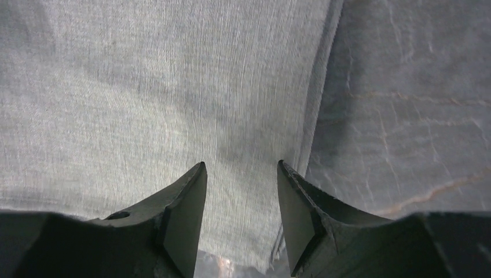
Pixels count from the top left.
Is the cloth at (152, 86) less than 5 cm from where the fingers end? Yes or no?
no
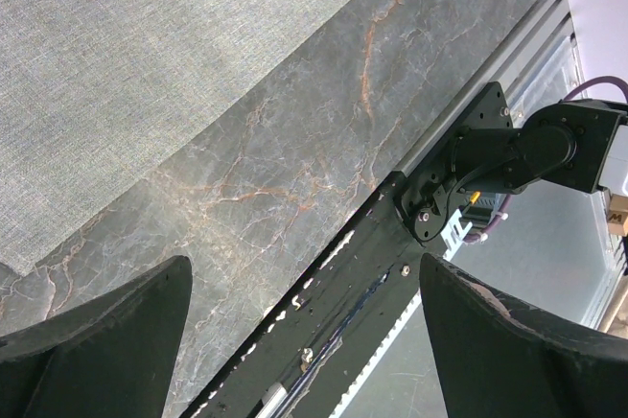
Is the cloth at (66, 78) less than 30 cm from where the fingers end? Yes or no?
yes
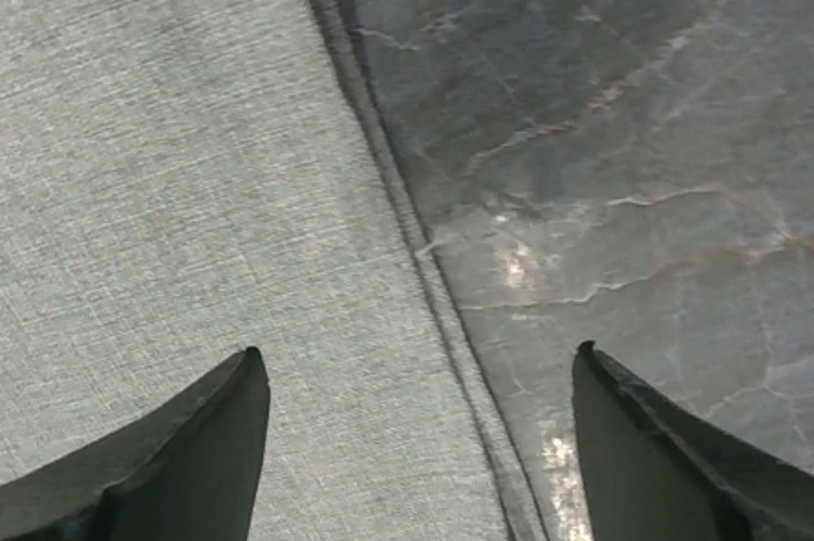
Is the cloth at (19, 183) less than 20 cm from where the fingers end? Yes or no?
yes
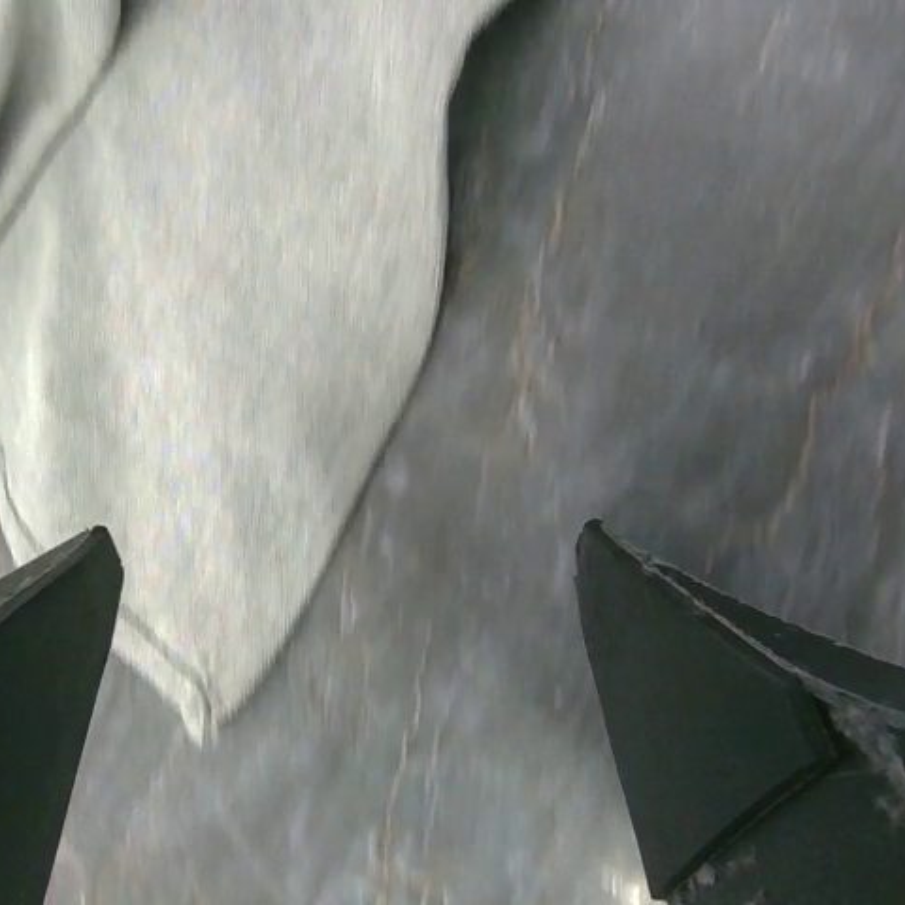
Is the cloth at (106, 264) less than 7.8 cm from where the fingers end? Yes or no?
no
